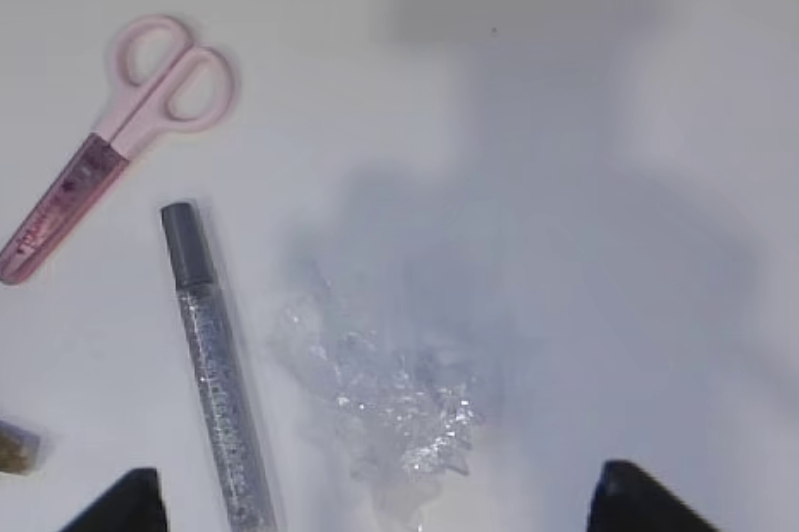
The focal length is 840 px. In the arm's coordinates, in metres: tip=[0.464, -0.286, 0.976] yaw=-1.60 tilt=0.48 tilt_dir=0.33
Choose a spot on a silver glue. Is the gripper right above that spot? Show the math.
Silver glue: at (219, 376)
Where the gripper would land: (454, 392)
Offset right in the picture ≈ -0.086 m
Offset up in the picture ≈ 0.005 m
Picture right, in the arm's axes = (cos(yaw), sin(yaw)) = (cos(-1.60), sin(-1.60)) = (-0.029, -1.000)
Picture up, in the arm's axes = (-sin(yaw), cos(yaw)) = (1.000, -0.029)
Move = offset right × picture right + offset up × picture up = -0.086 × (-0.029, -1.000) + 0.005 × (1.000, -0.029) = (0.007, 0.086) m
Target = tip + move = (0.464, -0.286) + (0.007, 0.086) = (0.471, -0.200) m
Distance to move = √(0.007² + 0.086²) = 0.086 m
Lined up (within 0.02 m)? 0.086 ≥ 0.02, so no
